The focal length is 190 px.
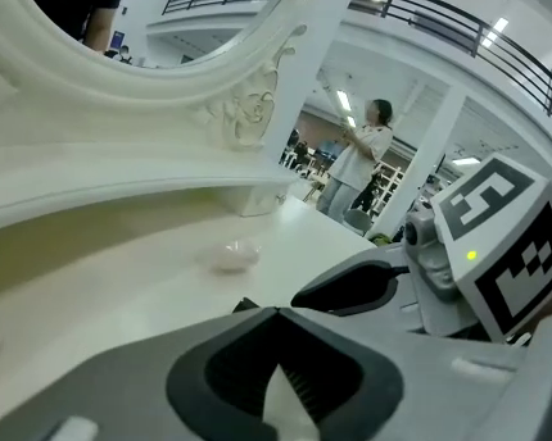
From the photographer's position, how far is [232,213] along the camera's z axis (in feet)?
1.162

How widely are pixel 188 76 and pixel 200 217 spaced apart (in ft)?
0.684

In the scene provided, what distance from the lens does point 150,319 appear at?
0.140 meters

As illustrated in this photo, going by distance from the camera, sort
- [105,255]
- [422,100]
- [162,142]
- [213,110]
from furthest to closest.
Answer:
[422,100] → [213,110] → [162,142] → [105,255]

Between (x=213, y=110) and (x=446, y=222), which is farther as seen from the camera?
(x=213, y=110)

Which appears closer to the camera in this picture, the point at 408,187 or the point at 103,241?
the point at 103,241

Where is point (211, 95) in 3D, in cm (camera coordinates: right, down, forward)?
(-9.9, -19.1, 25.5)

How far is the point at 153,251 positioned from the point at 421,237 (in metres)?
0.255

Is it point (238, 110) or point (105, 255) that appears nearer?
point (105, 255)

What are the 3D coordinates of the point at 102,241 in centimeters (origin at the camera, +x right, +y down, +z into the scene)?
(-19.3, 2.5, 17.2)

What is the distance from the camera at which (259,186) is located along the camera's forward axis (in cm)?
33.5

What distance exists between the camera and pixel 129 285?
15.4cm

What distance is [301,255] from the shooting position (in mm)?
328

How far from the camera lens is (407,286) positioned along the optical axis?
0.113m

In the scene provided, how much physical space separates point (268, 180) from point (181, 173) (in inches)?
6.57

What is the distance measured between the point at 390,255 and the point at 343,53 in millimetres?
3322

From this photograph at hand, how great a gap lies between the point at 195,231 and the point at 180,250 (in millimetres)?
48

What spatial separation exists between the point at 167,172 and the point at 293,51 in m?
0.378

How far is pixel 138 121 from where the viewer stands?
0.194 meters

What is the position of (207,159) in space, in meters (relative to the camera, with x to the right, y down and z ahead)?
(-0.104, -0.092, 0.276)

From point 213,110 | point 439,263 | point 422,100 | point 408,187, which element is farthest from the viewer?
point 422,100

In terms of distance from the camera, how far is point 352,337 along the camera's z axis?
0.071m

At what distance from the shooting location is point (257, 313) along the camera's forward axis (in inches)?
3.94
